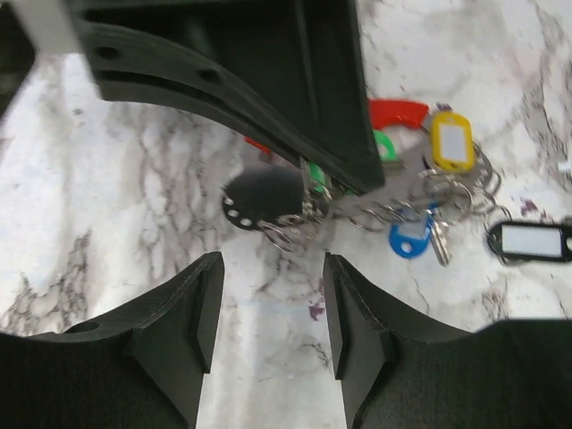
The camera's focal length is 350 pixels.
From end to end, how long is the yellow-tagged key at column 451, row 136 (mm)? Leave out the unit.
39
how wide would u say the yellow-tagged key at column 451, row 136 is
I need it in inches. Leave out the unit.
0.9
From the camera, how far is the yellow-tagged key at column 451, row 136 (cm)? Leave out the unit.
21.0
